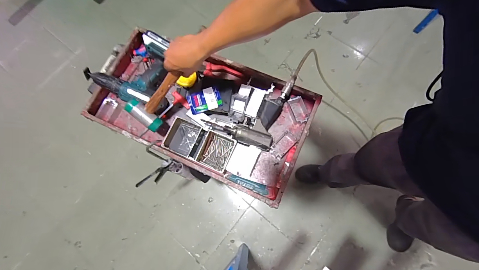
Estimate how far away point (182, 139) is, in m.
0.670
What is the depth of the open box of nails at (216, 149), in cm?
67.5
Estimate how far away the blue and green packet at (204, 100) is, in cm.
68.9
